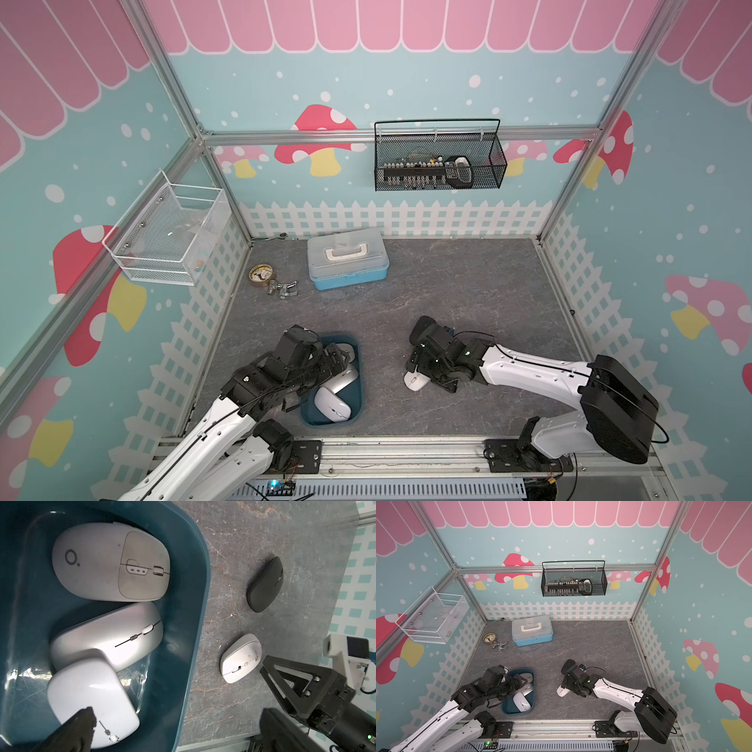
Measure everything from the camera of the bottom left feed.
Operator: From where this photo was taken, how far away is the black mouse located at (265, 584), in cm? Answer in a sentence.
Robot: The depth of the black mouse located at (265, 584) is 30.7 cm.
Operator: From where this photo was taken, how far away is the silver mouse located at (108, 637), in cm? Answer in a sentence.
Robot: The depth of the silver mouse located at (108, 637) is 16.1 cm.
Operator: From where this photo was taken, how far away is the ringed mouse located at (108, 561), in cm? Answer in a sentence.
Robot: The depth of the ringed mouse located at (108, 561) is 14.2 cm.
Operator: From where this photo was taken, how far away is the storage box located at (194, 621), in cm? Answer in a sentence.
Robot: The depth of the storage box located at (194, 621) is 17.7 cm.
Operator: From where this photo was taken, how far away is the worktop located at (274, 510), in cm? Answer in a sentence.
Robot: The depth of the worktop located at (274, 510) is 32.4 cm.
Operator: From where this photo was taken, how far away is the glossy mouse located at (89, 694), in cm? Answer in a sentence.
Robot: The depth of the glossy mouse located at (89, 694) is 15.7 cm.
